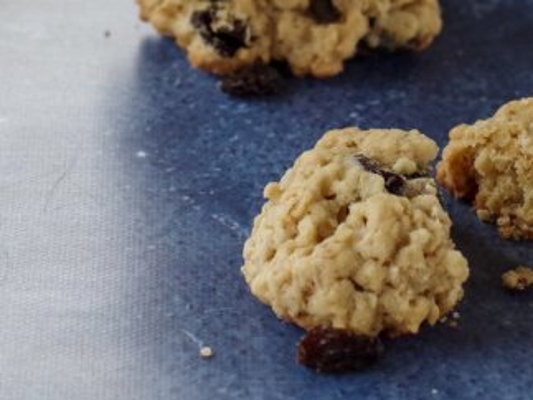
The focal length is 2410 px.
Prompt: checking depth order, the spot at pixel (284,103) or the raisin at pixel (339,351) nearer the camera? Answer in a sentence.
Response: Of the raisin at pixel (339,351) and the spot at pixel (284,103), the one nearer the lens is the raisin at pixel (339,351).

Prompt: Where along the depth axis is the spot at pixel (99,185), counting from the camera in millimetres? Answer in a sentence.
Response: From where the picture was taken, the spot at pixel (99,185) is about 417 mm away.

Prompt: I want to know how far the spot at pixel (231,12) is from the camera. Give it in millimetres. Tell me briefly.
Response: The spot at pixel (231,12) sits 445 mm from the camera.

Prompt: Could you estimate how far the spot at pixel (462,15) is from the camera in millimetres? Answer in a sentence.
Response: The distance between the lens and the spot at pixel (462,15) is 475 mm.

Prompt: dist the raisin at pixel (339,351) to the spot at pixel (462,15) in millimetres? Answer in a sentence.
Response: The direct distance between the raisin at pixel (339,351) and the spot at pixel (462,15) works out to 113 mm.

